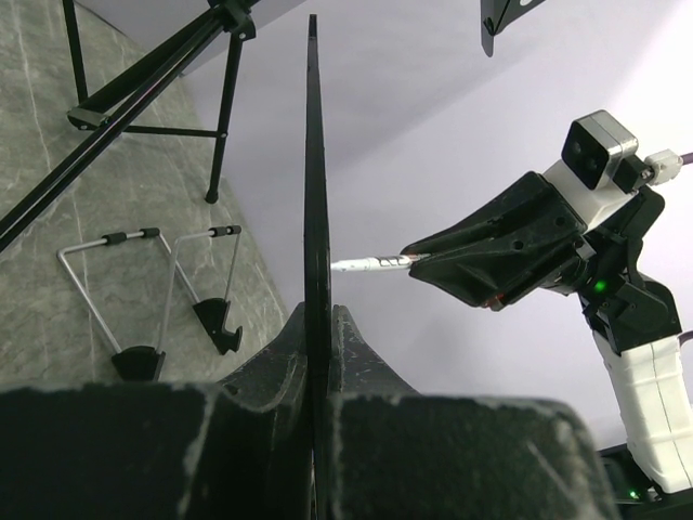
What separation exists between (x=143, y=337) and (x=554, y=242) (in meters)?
0.37

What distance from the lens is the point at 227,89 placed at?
0.47 meters

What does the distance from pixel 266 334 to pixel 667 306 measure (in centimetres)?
50.4

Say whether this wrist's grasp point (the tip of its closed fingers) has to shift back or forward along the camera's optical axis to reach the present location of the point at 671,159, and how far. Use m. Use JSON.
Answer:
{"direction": "forward", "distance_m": 0.130}

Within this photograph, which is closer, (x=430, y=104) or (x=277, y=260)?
(x=430, y=104)

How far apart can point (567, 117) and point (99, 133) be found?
70.7 centimetres

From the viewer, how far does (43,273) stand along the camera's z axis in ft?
1.11

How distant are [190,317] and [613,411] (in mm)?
721

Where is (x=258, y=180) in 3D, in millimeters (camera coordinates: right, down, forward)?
(-165, -157, 809)

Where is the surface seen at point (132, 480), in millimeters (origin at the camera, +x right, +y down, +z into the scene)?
(-16, 16, 31)

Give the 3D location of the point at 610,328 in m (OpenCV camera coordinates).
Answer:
(0.251, 0.063, 0.398)

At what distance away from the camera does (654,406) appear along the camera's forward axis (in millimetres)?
417

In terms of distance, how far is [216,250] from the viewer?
0.62 metres

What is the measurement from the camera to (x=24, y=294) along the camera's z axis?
0.32 meters

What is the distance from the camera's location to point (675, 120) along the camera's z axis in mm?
687

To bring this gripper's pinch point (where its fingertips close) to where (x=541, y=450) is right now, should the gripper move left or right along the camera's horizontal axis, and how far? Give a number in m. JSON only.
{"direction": "right", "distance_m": 0.021}

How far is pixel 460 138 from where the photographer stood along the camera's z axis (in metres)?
0.74

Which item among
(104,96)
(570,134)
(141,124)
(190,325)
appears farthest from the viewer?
(141,124)

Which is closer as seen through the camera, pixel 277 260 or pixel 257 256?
pixel 257 256

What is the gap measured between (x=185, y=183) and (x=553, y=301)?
2.098 ft

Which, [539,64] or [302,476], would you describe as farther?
[539,64]

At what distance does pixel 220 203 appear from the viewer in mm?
709

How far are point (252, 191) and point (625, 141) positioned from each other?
646 millimetres

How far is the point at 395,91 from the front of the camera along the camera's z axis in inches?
29.76

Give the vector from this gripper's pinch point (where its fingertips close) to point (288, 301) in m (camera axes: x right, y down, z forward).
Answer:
(-0.102, 0.057, 0.664)

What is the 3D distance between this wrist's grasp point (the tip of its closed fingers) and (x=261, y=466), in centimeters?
9.4

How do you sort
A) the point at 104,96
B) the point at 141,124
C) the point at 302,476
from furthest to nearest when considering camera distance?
1. the point at 141,124
2. the point at 104,96
3. the point at 302,476
